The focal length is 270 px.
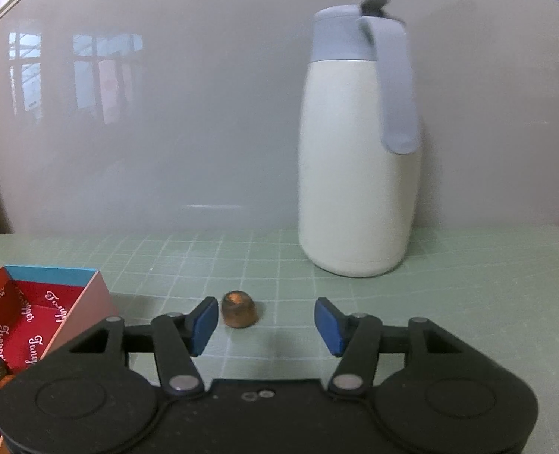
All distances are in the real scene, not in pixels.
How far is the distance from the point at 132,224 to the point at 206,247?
6.90 inches

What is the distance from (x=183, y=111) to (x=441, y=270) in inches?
15.31

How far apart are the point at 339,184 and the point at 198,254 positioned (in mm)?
193

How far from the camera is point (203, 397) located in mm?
50

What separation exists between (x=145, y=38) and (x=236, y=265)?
0.345 meters

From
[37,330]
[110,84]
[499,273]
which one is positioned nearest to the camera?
[37,330]

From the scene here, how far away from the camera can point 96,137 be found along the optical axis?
36.2cm

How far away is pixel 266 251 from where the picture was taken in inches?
13.26

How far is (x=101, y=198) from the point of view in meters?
0.409

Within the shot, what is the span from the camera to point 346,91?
0.208 meters

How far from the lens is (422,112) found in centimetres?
32.1

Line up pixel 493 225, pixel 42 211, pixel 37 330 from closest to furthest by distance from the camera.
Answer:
pixel 37 330, pixel 493 225, pixel 42 211

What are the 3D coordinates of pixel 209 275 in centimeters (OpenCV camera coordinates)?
(-7.7, 5.3, 29.6)

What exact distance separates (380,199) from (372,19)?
157mm

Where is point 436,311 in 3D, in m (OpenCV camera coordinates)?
(0.152, 0.080, 0.229)

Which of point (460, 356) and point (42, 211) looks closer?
point (460, 356)

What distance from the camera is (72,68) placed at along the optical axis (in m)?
0.306

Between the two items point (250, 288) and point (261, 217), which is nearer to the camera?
point (250, 288)

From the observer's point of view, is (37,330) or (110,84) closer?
(37,330)

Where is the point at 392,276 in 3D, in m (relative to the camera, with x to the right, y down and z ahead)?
(0.123, 0.053, 0.282)

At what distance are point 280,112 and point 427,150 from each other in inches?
8.31

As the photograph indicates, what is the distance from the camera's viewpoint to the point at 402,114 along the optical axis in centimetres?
16.5

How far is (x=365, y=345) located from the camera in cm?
7.3
